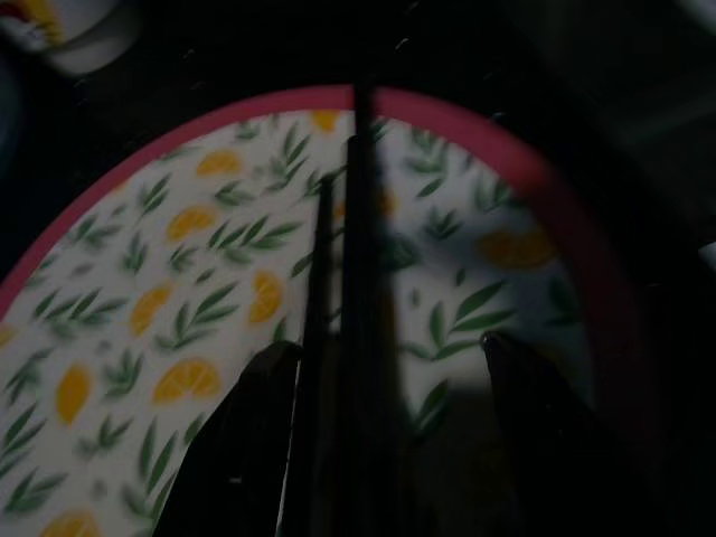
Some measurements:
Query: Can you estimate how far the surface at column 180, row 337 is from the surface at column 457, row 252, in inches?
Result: 3.7
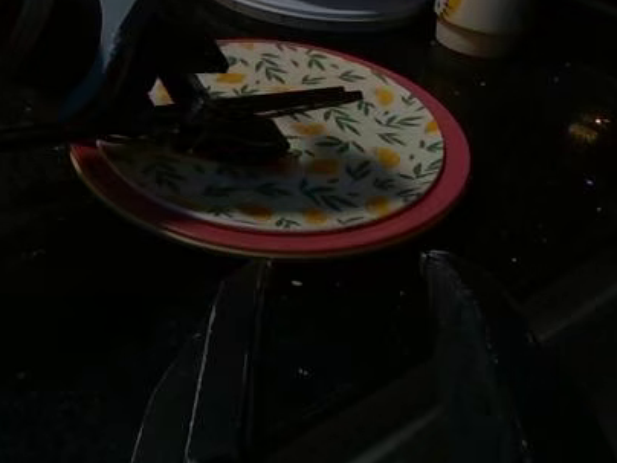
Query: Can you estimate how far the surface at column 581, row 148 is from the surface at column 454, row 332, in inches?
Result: 14.2
